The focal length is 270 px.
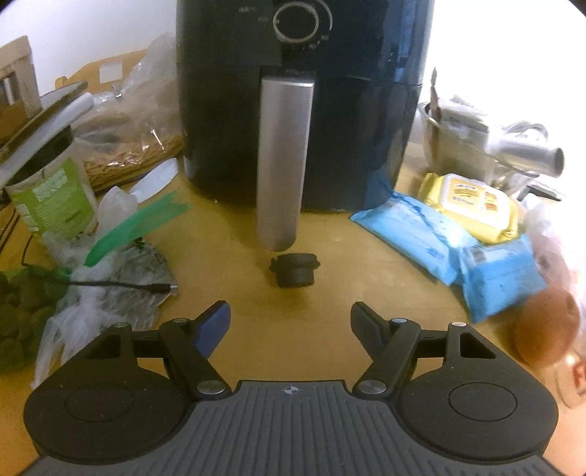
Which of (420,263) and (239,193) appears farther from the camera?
(239,193)

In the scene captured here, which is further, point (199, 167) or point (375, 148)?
point (199, 167)

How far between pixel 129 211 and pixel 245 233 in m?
0.119

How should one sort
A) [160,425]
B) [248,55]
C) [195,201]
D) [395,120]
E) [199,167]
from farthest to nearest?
[195,201] → [199,167] → [395,120] → [248,55] → [160,425]

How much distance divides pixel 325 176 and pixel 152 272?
0.584 ft

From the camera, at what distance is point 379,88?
19.1 cm

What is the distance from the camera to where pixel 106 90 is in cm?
46.2

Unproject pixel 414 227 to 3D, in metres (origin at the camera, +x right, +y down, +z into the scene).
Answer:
(0.128, -0.017, 0.262)

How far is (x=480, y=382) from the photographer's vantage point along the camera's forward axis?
0.048 meters

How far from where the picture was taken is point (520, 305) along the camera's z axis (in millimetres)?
216

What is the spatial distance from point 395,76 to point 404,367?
222mm

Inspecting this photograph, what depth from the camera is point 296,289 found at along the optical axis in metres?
0.223

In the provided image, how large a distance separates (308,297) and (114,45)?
701 millimetres

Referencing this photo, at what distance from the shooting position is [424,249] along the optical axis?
0.243 m

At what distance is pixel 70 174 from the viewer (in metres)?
0.198

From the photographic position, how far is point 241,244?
252mm

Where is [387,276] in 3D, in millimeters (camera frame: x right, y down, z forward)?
(89, 30, 239)
